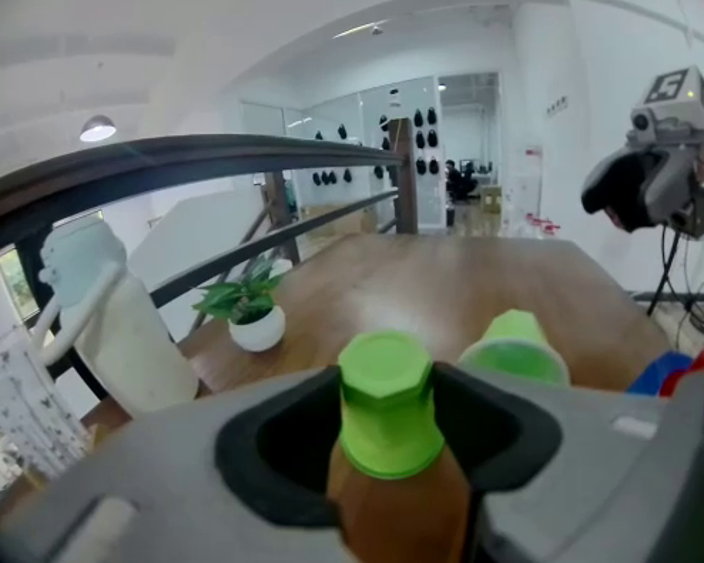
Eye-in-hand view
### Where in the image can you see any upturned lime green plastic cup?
column 382, row 405

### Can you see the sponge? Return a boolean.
false

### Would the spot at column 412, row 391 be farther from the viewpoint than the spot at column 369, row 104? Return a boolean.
false

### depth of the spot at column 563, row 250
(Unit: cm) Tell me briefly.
Roughly 31.7 centimetres.

